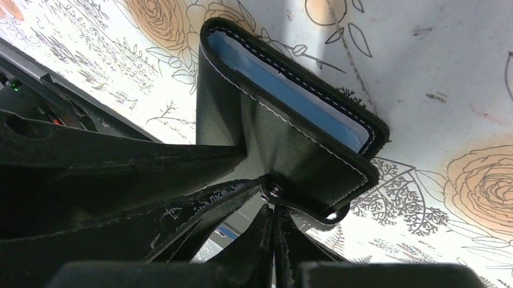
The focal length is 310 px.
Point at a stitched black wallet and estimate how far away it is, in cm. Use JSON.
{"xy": [271, 112], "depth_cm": 10.3}
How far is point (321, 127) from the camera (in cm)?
10.3
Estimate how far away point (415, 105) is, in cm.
8.7
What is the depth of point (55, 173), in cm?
7.5
